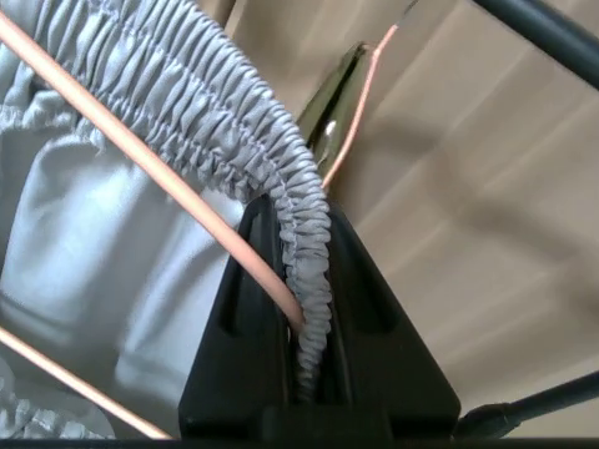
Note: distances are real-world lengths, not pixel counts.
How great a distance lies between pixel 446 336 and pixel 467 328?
4.4 cm

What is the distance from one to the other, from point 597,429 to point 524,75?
1.976 feet

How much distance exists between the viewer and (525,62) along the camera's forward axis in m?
0.433

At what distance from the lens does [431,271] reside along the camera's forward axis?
650 mm

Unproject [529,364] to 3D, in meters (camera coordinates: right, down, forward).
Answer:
(0.362, 0.222, 0.670)

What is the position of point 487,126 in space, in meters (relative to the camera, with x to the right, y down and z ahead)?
(0.215, -0.113, 0.485)

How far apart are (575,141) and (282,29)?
0.358m

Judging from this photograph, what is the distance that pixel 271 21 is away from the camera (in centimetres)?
51.4

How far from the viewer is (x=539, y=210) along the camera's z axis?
0.520 metres

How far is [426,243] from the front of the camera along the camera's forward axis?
0.624 m

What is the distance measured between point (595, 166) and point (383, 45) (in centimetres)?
26.4

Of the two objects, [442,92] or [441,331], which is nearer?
[442,92]

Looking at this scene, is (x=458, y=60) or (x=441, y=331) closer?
(x=458, y=60)

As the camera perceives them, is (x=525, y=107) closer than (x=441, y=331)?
Yes

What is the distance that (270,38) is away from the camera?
20.83 inches

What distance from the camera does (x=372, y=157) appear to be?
0.574 meters

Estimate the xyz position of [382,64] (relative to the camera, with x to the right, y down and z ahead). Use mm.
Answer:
(95, -185, 478)

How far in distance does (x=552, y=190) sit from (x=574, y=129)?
0.077 metres

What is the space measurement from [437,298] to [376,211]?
18.3cm

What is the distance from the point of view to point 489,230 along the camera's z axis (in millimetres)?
566

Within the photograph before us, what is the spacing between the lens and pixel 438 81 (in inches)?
18.71
